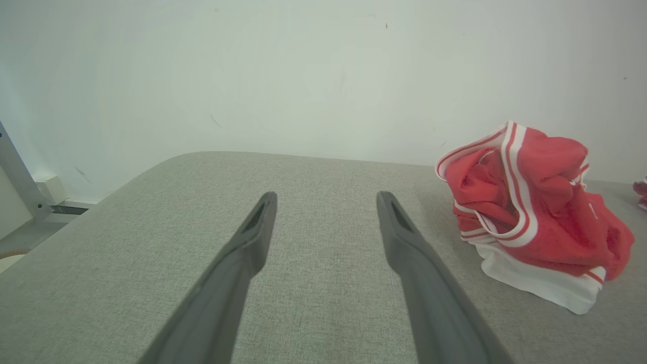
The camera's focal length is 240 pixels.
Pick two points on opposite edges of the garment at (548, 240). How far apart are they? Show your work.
Real size ≈ 18.3 cm
Edges: (491, 133), (586, 311)
Size in pixels = √((586 - 491)² + (311 - 133)²) = 202 px
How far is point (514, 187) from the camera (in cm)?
21.0
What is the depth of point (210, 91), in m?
0.578
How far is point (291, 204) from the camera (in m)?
0.316
